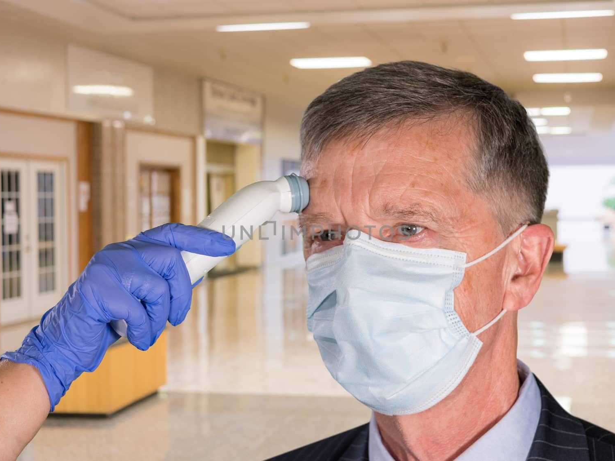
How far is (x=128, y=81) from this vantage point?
10.8 m

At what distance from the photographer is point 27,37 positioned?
344 inches

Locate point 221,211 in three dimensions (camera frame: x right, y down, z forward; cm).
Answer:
(-16, -4, 122)

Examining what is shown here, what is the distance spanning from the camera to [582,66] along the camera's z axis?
37.4 feet

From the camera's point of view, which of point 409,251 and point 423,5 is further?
point 423,5

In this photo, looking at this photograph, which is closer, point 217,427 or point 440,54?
point 217,427

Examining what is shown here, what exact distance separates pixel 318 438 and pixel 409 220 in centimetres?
335

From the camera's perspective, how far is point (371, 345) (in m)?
1.31

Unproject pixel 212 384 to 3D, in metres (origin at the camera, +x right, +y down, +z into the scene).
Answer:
(-0.80, 1.30, 5.58)

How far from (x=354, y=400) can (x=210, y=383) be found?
1301 mm

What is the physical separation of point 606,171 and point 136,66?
33.1 m

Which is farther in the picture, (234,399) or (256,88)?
(256,88)

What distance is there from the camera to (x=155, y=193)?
40.4 feet

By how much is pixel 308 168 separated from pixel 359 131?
15 centimetres

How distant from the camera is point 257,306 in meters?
9.66

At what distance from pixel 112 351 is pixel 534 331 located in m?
4.82

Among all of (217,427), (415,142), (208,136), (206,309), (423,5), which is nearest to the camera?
(415,142)

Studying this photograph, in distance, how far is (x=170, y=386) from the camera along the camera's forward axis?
18.3ft

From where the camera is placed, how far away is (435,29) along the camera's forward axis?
8.69 metres

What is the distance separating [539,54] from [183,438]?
8.59 m

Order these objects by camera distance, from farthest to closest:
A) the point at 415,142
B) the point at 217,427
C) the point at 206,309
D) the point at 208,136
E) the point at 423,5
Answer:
the point at 208,136 > the point at 206,309 > the point at 423,5 > the point at 217,427 > the point at 415,142

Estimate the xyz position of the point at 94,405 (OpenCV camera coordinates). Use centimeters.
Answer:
(-156, 129, 487)

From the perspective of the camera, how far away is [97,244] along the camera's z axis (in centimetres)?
1043
